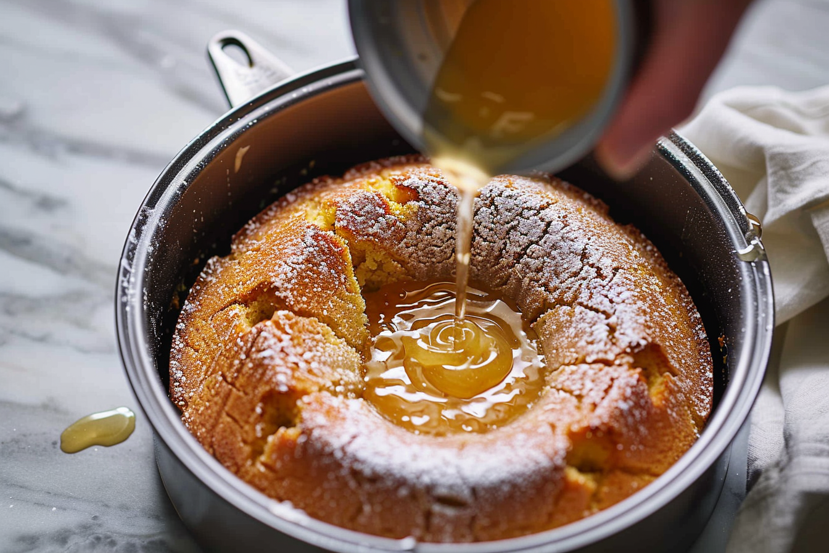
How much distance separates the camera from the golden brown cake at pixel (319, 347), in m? 0.435 m
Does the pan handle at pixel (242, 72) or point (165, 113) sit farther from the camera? Point (165, 113)
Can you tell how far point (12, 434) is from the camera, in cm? 46.9 cm
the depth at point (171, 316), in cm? 47.5 cm
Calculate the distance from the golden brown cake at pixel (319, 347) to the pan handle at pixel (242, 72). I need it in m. 0.141 m
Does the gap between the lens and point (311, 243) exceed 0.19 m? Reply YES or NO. YES
